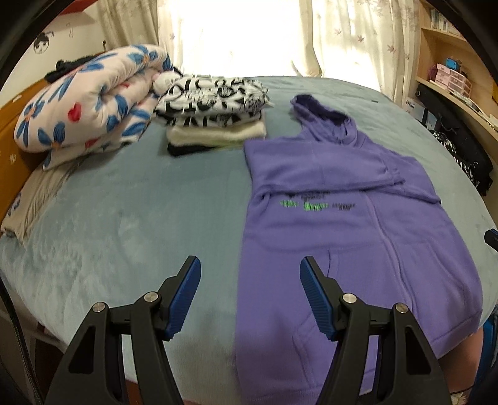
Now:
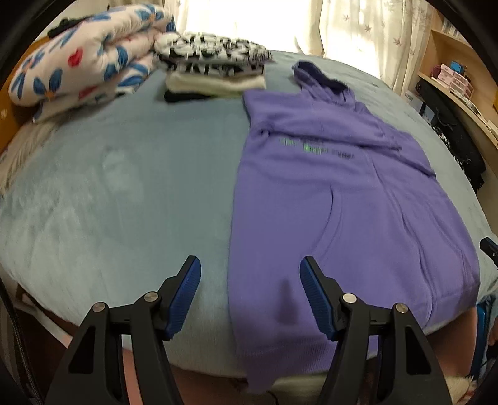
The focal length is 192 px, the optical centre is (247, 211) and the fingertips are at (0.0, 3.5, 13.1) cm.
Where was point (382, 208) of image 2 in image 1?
[379, 263]
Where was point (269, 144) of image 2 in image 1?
[270, 208]
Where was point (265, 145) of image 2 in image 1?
[266, 211]
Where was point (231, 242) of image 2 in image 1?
[237, 316]
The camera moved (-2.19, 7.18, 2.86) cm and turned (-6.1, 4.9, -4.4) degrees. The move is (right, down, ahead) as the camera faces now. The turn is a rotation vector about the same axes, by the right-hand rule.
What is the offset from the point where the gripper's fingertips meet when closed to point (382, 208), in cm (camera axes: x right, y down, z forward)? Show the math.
Same point in image 1: (379, 263)
Lens distortion: too large to triangulate
Estimated depth ≈ 22.6 cm
Right of the camera ≈ 19.4 cm
Down from the camera ≈ -0.4 cm
From the fingertips = (right, down, depth) - fingertips = (19.4, -0.4, 22.6) - (0.0, 3.5, 13.1) = (19.4, -3.9, 9.5) cm
Is that point where the fingertips would close? no
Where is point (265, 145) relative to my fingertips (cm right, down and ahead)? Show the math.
Same point in image 1: (266, 211)
Lens distortion: too large to triangulate
Estimated depth ≈ 28.8 cm
Right of the camera ≈ 2.7 cm
Down from the camera ≈ -10.3 cm
From the fingertips = (right, down, depth) - fingertips = (2.7, -10.3, 28.8) - (0.0, 3.5, 13.1) = (2.7, -13.8, 15.7) cm
Is that point where the fingertips would close? no
